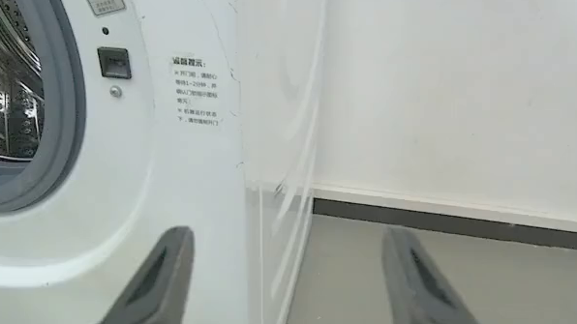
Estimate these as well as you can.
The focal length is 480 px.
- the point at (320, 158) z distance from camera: 93 centimetres
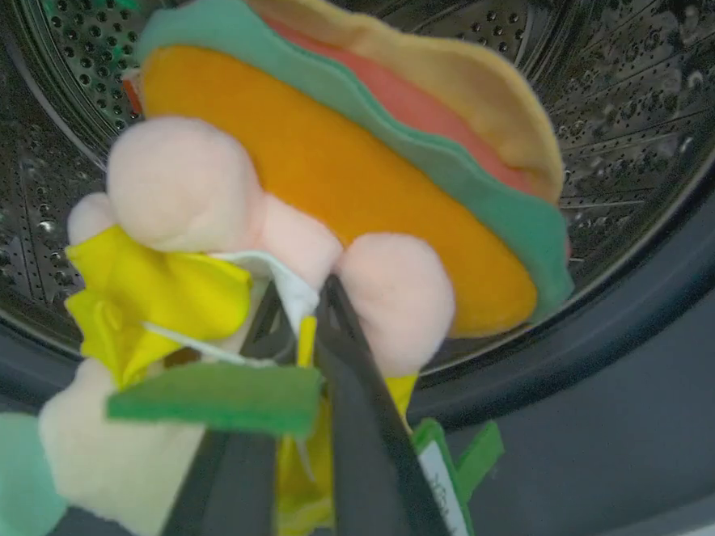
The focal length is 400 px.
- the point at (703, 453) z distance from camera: 12 centimetres
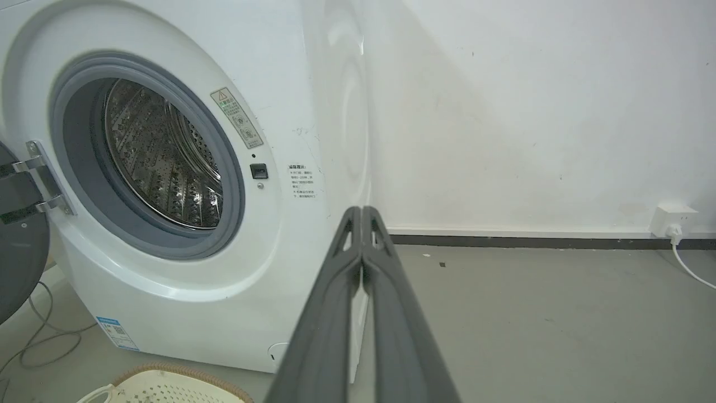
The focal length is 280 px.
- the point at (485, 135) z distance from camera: 79 centimetres
